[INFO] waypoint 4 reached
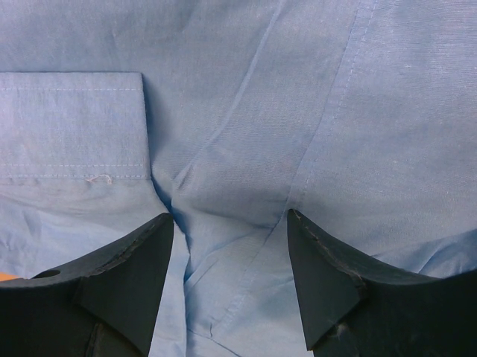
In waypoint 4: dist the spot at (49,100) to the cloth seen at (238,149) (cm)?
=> approximately 9.9 centimeters
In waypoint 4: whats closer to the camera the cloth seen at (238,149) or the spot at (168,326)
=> the cloth seen at (238,149)
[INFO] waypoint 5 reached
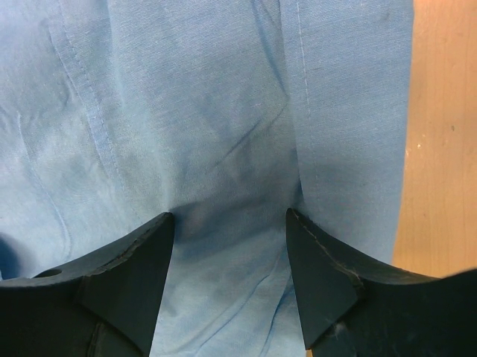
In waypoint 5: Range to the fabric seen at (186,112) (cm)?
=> approximately 13.3 centimeters
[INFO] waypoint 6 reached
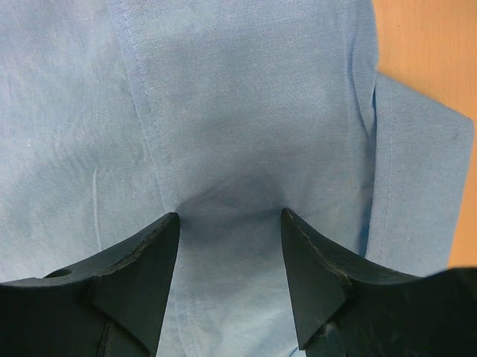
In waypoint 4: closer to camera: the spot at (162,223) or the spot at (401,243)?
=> the spot at (162,223)
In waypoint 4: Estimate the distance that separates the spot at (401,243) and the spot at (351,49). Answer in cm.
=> approximately 10.5 centimeters
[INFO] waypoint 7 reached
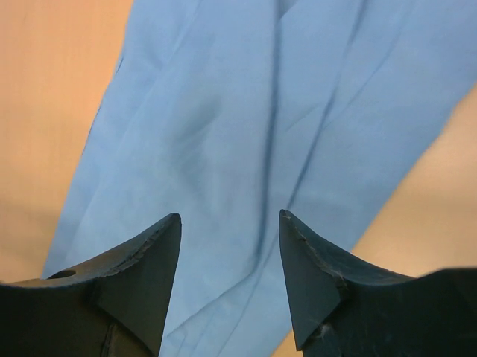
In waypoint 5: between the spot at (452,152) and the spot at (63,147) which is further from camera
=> the spot at (63,147)
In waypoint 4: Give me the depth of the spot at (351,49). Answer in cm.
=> approximately 13.1 centimeters
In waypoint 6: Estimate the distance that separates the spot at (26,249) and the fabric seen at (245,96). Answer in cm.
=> approximately 14.0 centimeters
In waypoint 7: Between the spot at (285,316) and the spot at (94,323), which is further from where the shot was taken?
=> the spot at (285,316)
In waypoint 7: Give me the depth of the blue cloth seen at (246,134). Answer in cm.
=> approximately 24.1 centimeters
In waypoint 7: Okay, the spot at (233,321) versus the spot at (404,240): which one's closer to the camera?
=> the spot at (404,240)
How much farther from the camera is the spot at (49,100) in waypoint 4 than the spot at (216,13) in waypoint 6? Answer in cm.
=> 2.9 centimeters
